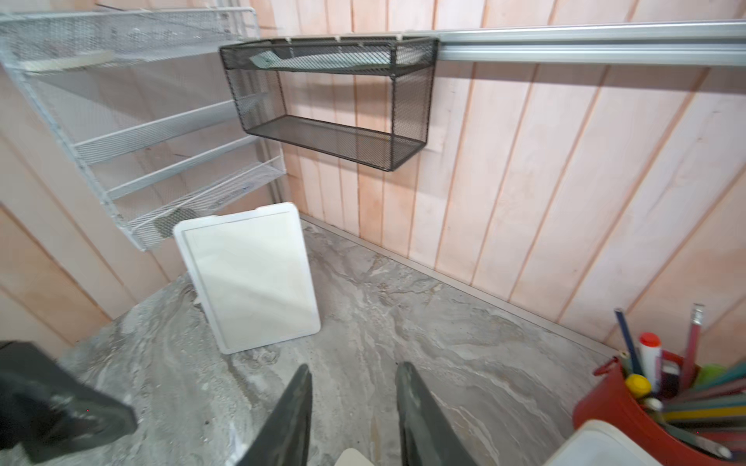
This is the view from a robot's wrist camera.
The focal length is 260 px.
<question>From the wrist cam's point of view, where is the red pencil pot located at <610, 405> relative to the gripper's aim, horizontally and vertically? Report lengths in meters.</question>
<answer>right by 0.272 m, down by 0.196 m</answer>
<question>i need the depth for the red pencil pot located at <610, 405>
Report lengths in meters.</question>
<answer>0.281 m</answer>
